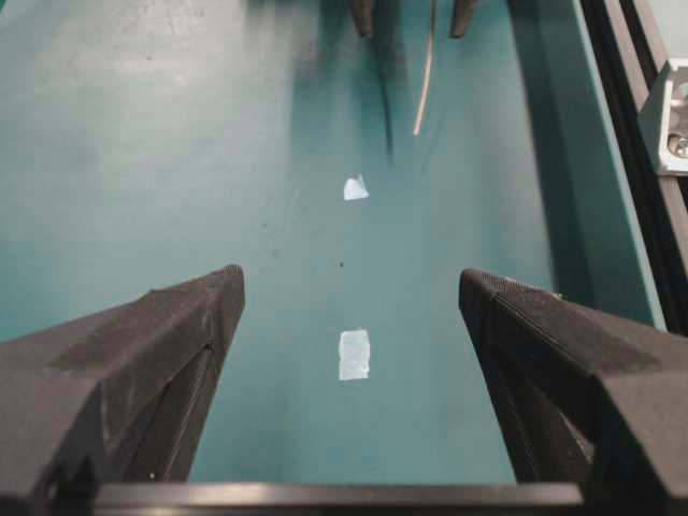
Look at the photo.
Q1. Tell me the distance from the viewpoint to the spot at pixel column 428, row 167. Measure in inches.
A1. 10.9 inches.

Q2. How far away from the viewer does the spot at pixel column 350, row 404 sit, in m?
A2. 0.217 metres.

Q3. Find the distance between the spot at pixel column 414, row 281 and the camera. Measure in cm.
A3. 24.5 centimetres.

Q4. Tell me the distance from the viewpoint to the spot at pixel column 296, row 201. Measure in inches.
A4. 10.4 inches.

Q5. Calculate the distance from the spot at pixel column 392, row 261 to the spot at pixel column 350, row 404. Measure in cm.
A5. 5.7 centimetres.

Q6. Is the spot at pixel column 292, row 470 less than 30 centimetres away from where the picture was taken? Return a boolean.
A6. True

